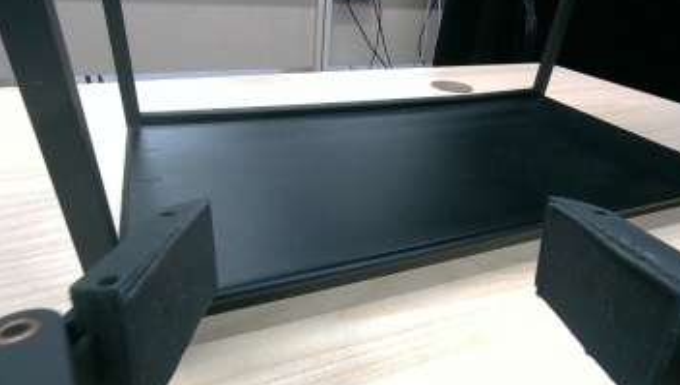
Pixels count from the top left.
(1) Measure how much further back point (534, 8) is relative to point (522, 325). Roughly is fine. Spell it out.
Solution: One hundred three centimetres
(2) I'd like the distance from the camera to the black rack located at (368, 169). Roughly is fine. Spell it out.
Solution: Twenty-three centimetres
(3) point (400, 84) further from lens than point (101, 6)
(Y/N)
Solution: N
